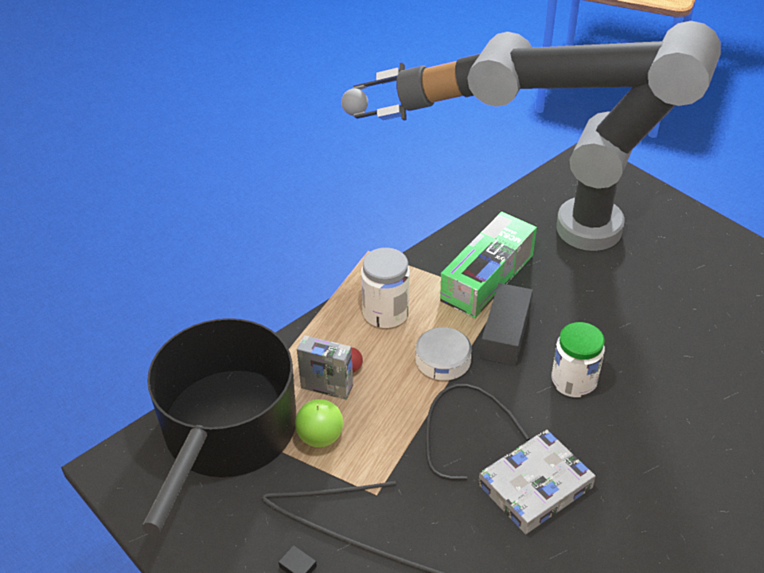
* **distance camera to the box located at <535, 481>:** 1.32 m
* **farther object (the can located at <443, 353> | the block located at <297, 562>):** The can
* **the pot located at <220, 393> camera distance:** 1.47 m
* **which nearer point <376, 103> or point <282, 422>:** Point <282, 422>
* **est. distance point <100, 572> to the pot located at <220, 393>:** 0.86 m
